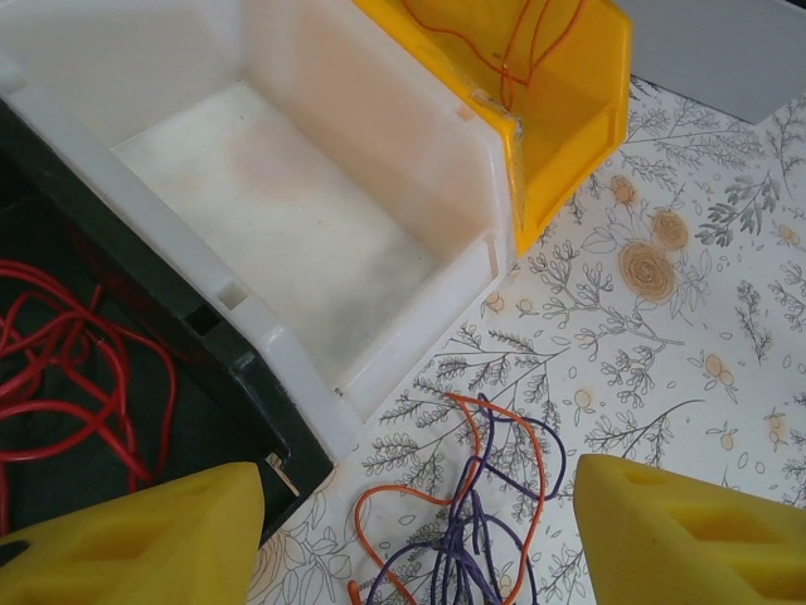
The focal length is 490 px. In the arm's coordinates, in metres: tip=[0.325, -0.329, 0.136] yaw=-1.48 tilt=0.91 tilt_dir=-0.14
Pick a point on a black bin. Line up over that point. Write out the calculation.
Black bin: at (203, 435)
Spot straight below the gripper: (332, 506)
Error right in the image ≈ -0.052 m
Error up in the image ≈ 0.025 m
Image right, in the arm's axes = (cos(yaw), sin(yaw)) = (cos(-1.48), sin(-1.48)) = (0.091, -0.996)
Image up, in the arm's axes = (-sin(yaw), cos(yaw)) = (0.996, 0.091)
Move = error right × image right + error up × image up = -0.052 × (0.091, -0.996) + 0.025 × (0.996, 0.091) = (0.020, 0.054) m
New position = tip + move = (0.325, -0.329) + (0.020, 0.054) = (0.345, -0.275) m
Length of the move = √(0.020² + 0.054²) = 0.058 m
Lined up before the move (within 0.02 m)? 0.058 ≥ 0.02, so no
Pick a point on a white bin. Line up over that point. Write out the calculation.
White bin: at (291, 214)
Spot straight below the gripper: (332, 506)
Error right in the image ≈ -0.028 m
Error up in the image ≈ 0.129 m
Image right, in the arm's axes = (cos(yaw), sin(yaw)) = (cos(-1.48), sin(-1.48)) = (0.091, -0.996)
Image up, in the arm's axes = (-sin(yaw), cos(yaw)) = (0.996, 0.091)
Move = error right × image right + error up × image up = -0.028 × (0.091, -0.996) + 0.129 × (0.996, 0.091) = (0.126, 0.040) m
New position = tip + move = (0.325, -0.329) + (0.126, 0.040) = (0.451, -0.289) m
Length of the move = √(0.126² + 0.040²) = 0.132 m
Lined up before the move (within 0.02 m)? 0.132 ≥ 0.02, so no
